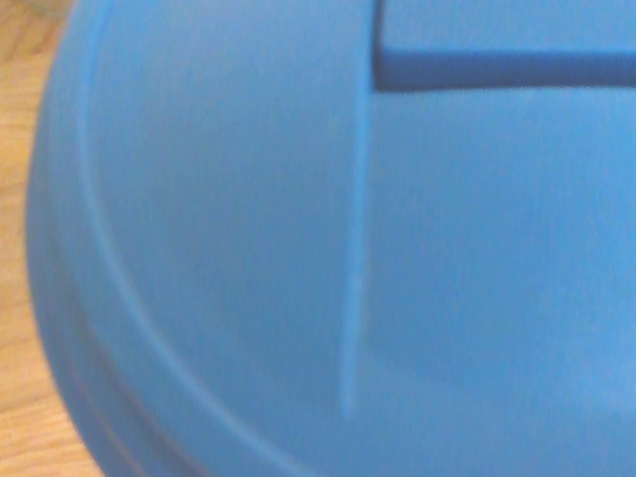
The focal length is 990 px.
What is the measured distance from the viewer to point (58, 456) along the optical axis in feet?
1.058

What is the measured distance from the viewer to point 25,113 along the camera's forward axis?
39.4 centimetres

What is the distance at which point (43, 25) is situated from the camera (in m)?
0.416

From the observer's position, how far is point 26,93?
398mm

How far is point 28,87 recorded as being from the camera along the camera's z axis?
0.400 m
